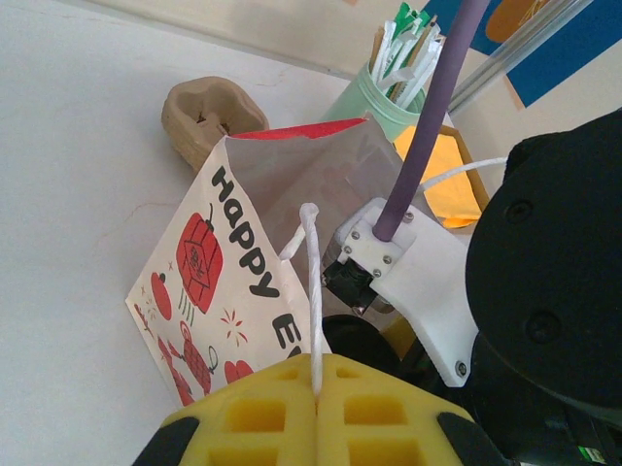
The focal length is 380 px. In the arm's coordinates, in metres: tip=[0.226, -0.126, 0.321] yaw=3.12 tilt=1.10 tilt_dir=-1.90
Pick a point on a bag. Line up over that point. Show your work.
Bag: at (209, 282)
Spot straight below the gripper: (129, 444)
Gap right in the image ≈ -0.002 m
Gap up in the image ≈ 0.070 m
Image right, in the arm's axes = (cos(yaw), sin(yaw)) = (cos(3.12), sin(3.12)) = (-1.000, 0.022)
Image up, in the arm's axes = (-sin(yaw), cos(yaw)) = (-0.022, -1.000)
Move = gap right × image right + gap up × image up = -0.002 × (-1.000, 0.022) + 0.070 × (-0.022, -1.000) = (0.000, -0.070) m
Goal = tip + move = (0.226, -0.126) + (0.000, -0.070) = (0.226, -0.196) m
Distance to move = √(0.000² + (-0.070)²) = 0.070 m
Lined up before moving (within 0.02 m)? 0.070 ≥ 0.02, so no
